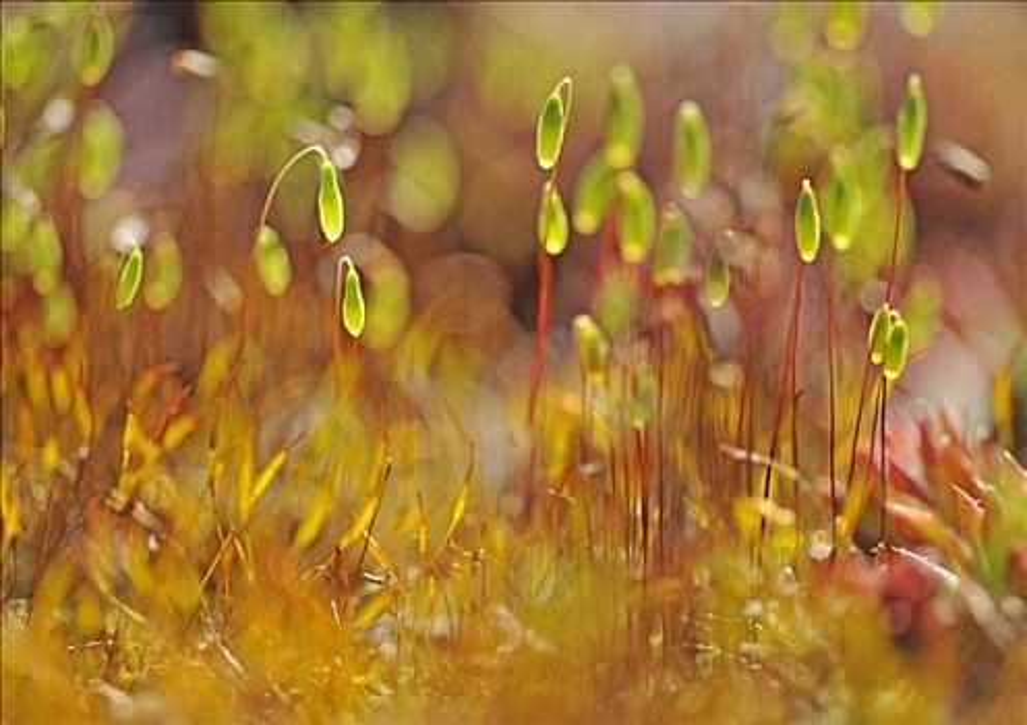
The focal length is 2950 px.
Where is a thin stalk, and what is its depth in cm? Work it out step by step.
Pixel: (885, 384)
Opposite edges: (881, 537), (901, 168)
Apparent size = √((901 − 881)² + (537 − 168)²) = 370 px
Actual size ≈ 1.2 cm
Distance from the camera = focal length × actual size / apparent size = 2950 × 1.2 / 370 = 9.6 cm
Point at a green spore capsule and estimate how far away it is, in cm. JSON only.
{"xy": [624, 119], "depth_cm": 10.1}
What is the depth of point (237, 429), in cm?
10.3
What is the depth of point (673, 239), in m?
0.099
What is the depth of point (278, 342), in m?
0.118
